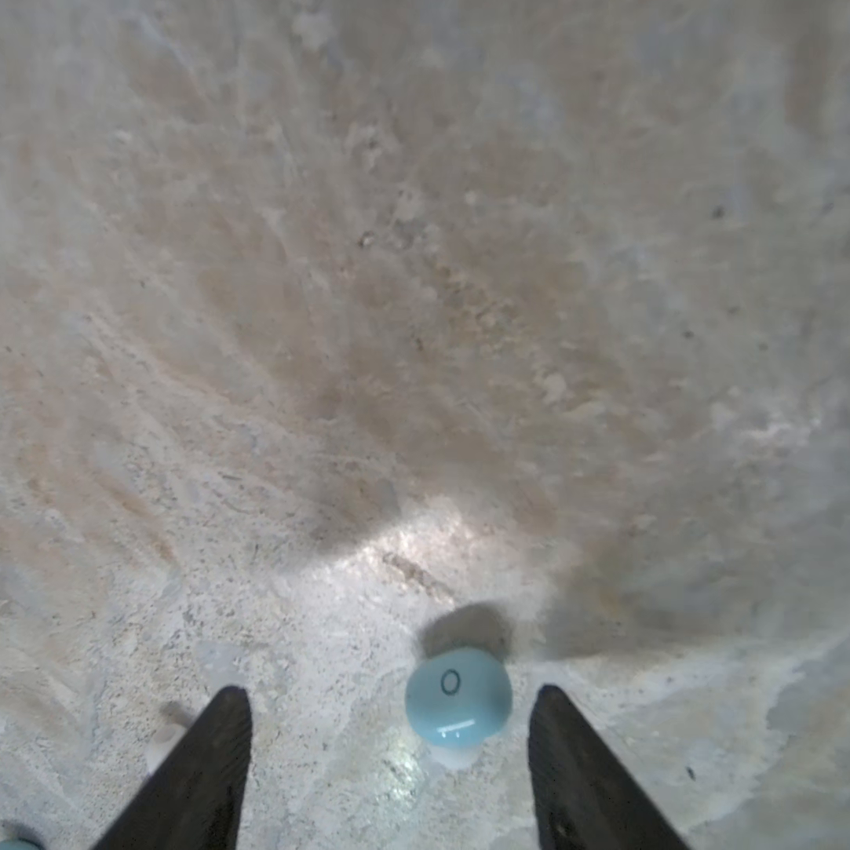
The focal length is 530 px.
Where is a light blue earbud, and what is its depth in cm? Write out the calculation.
Location: (457, 703)
Opposite edges: (404, 699), (512, 699)
Size in the image = 512 - 404 = 108 px
True size ~ 2.1 cm
Depth = focal length * true size / size in the image = 530 * 2.1 / 108 = 10.3 cm
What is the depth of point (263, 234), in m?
0.086
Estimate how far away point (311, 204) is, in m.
0.082
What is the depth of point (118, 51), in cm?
8.1
